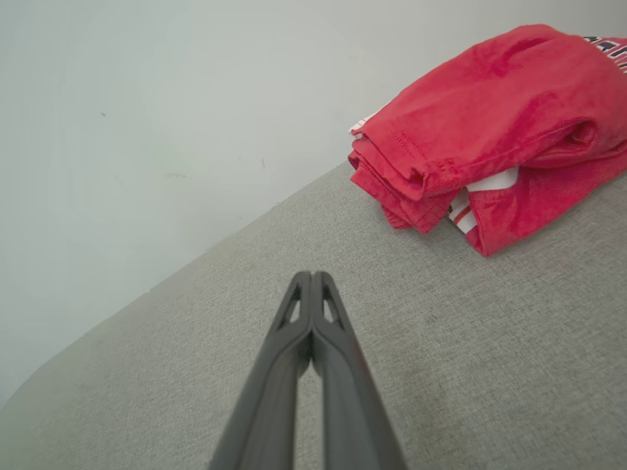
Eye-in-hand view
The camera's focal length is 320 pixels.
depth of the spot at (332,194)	34.3 cm
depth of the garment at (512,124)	15.8 cm
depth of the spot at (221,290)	32.4 cm
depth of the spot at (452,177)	15.8 cm
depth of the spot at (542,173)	17.2 cm
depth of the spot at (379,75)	59.3 cm
